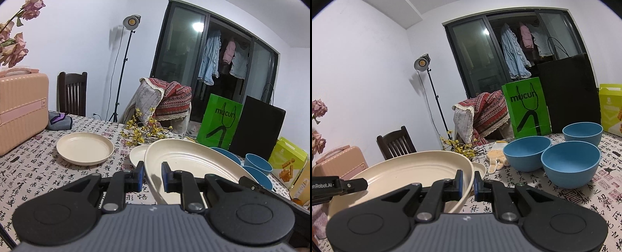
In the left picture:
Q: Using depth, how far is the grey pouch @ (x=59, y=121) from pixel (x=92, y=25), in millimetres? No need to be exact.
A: 945 millimetres
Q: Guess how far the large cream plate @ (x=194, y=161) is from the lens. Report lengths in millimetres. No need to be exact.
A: 218 millimetres
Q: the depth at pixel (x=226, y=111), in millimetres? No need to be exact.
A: 664 millimetres
